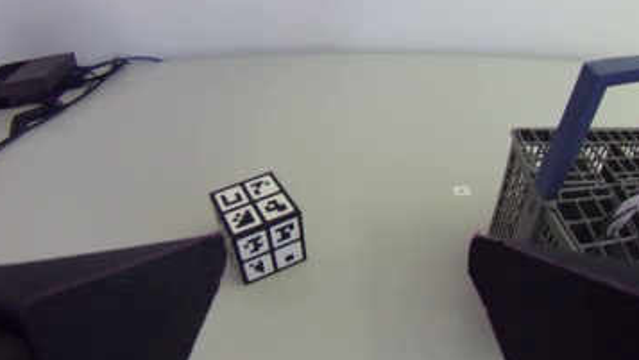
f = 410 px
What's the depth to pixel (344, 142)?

492 millimeters.

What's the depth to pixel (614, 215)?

195 millimeters.

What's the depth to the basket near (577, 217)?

215 millimeters.

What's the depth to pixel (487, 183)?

421 millimeters.

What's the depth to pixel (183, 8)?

674 millimeters.

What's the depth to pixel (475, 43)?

691 millimeters.

